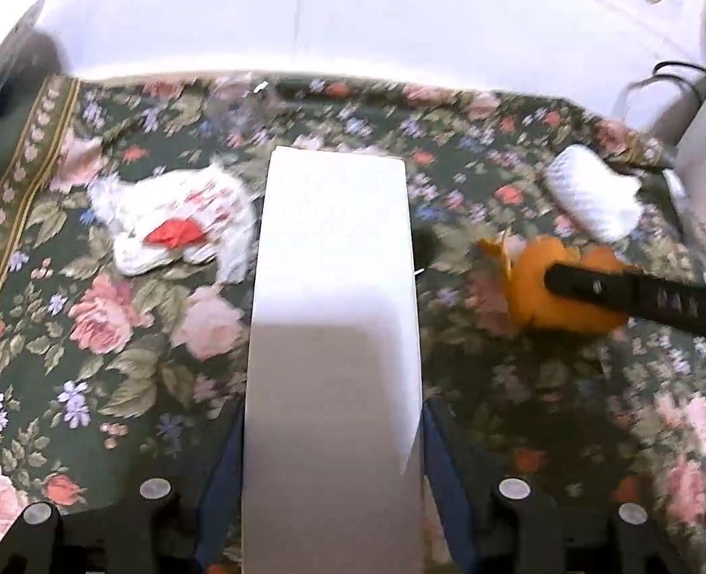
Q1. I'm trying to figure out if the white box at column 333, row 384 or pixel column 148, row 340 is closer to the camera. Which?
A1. the white box at column 333, row 384

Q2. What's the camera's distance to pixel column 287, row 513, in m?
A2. around 0.103 m

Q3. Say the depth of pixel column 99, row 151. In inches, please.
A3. around 12.0 in

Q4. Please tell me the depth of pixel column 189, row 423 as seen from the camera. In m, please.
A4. around 0.205 m

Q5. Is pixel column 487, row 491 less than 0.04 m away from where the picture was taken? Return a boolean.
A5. false

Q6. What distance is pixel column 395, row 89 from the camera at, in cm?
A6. around 39.9 cm

